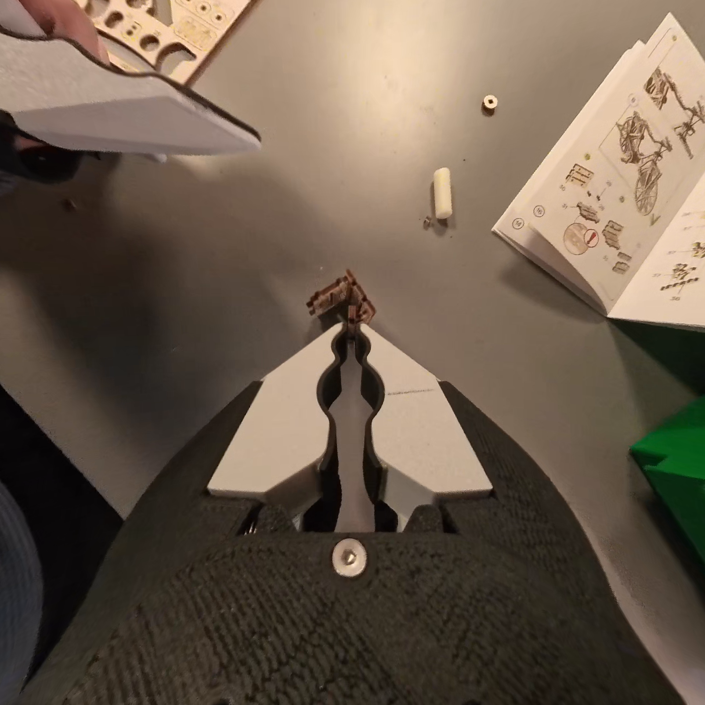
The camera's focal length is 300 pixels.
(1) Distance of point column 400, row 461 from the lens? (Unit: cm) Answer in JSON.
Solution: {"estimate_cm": 7.1}
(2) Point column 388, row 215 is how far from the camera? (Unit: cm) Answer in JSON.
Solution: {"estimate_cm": 18.1}
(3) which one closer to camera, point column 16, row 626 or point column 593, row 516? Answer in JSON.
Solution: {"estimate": "point column 593, row 516"}
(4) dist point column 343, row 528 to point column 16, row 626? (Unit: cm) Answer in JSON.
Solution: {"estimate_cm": 24.3}
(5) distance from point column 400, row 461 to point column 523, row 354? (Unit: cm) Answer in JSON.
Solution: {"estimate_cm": 14.2}
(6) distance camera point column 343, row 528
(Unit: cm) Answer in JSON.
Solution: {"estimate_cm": 16.2}
